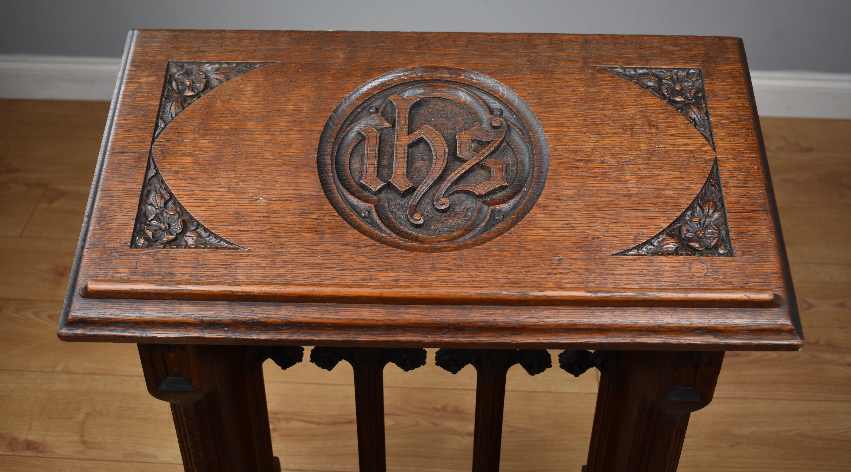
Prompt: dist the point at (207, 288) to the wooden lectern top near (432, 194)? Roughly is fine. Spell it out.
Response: twenty centimetres

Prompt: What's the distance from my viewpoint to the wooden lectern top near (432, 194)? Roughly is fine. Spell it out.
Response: one hundred three centimetres

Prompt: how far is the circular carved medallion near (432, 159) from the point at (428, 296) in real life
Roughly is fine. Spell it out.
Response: fourteen centimetres

